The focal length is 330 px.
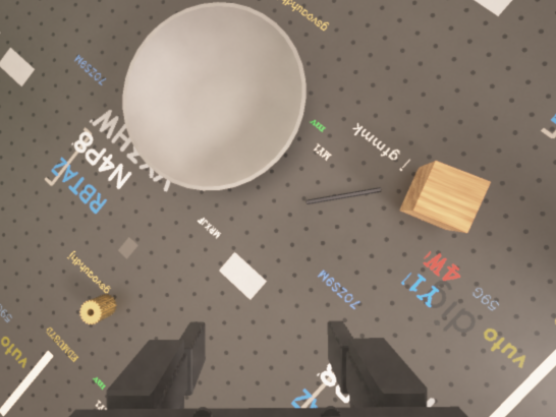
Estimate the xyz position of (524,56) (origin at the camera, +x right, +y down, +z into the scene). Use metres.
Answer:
(0.190, -0.118, 0.257)

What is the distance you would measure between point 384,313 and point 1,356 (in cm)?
35.7

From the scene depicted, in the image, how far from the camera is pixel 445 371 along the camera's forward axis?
264 millimetres

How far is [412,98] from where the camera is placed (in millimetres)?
266

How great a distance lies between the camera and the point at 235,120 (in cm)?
27.8

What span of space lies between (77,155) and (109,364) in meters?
0.195

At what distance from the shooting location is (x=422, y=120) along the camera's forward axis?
0.265 metres

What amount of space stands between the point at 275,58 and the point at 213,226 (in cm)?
14.9

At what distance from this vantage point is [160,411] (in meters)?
0.091

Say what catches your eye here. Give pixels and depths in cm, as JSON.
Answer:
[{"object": "block", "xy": [445, 196], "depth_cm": 22.8}, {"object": "bowl", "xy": [214, 96], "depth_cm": 28.0}, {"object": "gear", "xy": [98, 308], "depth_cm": 27.3}]

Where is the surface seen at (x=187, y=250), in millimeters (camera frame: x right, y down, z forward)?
(-80, 37, 287)

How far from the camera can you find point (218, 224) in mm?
284

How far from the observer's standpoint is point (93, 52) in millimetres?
298

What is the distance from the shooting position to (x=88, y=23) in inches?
11.75

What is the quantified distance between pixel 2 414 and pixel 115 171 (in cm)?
25.7
